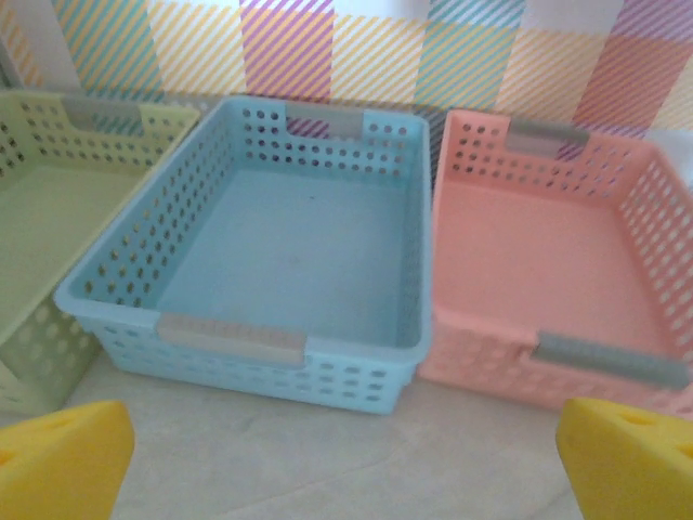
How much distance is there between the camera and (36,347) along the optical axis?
0.770 feet

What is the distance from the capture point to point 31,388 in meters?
0.241

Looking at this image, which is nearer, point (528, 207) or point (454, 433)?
point (454, 433)

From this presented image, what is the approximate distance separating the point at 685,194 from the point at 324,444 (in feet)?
1.178

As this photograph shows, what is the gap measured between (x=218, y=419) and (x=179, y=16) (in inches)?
14.27

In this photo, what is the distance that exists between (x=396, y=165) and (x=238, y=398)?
0.286m

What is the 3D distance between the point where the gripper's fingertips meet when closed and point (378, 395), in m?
0.171

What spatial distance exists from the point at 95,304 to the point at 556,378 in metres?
0.269

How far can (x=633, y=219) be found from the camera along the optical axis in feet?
1.372

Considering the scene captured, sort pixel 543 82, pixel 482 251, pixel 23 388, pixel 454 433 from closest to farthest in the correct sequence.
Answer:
pixel 23 388
pixel 454 433
pixel 482 251
pixel 543 82

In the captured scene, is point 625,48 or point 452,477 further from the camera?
point 625,48

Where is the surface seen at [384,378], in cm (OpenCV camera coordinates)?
(2.5, 6.6, 23.9)

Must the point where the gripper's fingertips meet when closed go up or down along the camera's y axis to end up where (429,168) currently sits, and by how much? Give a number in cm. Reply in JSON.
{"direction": "up", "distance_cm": 11.2}

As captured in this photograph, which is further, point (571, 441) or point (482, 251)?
point (482, 251)

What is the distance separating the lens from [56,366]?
0.256m

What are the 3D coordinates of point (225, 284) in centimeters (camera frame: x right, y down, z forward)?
(-9.5, 1.9, 35.1)

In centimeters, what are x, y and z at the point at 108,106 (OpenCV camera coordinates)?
(-22.7, -15.2, 41.4)

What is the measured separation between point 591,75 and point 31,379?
0.533 metres

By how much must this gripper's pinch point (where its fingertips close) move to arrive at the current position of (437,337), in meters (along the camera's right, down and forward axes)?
(0.057, 0.010, 0.161)

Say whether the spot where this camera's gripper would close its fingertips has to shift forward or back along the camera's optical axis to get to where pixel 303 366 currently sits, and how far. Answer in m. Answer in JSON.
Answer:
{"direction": "forward", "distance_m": 0.142}

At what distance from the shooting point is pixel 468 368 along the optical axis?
0.274 meters

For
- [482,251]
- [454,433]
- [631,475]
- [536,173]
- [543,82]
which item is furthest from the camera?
[536,173]

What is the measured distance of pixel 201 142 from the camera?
0.384m

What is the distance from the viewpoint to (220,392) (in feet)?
0.934

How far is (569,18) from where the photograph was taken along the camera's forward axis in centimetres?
39.2

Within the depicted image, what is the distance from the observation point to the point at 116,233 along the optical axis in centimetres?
27.5

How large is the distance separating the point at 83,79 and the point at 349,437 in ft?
1.443
